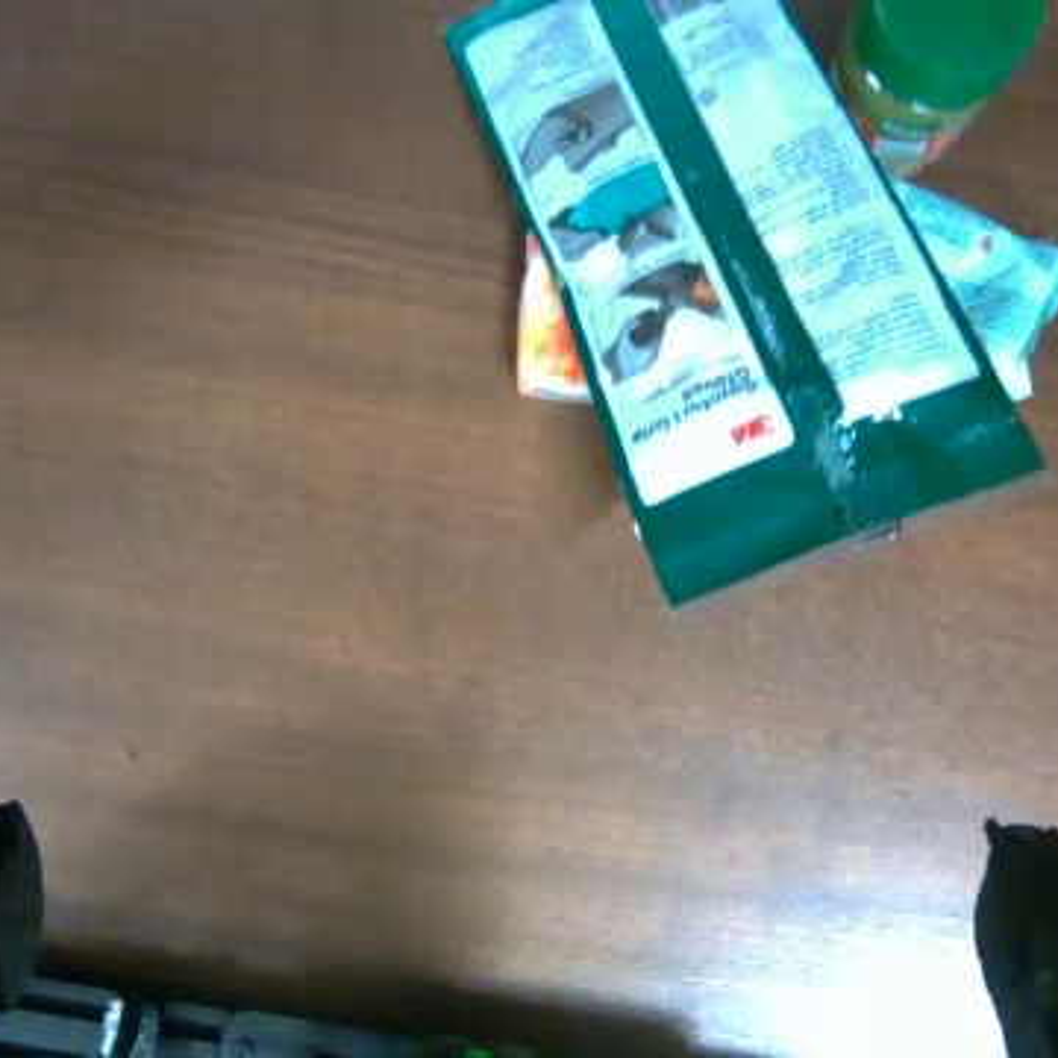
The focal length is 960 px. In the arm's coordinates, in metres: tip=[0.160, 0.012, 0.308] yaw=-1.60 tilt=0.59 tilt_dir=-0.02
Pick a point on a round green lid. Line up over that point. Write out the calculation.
Round green lid: at (941, 48)
Where the gripper would land: (492, 725)
Offset right in the image ~ 0.169 m
Offset up in the image ~ 0.258 m
Image right, in the arm's axes = (cos(yaw), sin(yaw)) = (cos(-1.60), sin(-1.60)) = (-0.029, -1.000)
Image up, in the arm's axes = (-sin(yaw), cos(yaw)) = (1.000, -0.029)
Move = offset right * image right + offset up * image up = 0.169 * (-0.029, -1.000) + 0.258 * (1.000, -0.029) = (0.253, -0.176) m
Goal = tip + move = (0.160, 0.012) + (0.253, -0.176) = (0.413, -0.164) m
Distance to move = sqrt(0.253**2 + (-0.176)**2) = 0.308 m
Already lined up (within 0.02 m)? 0.308 >= 0.02, so no
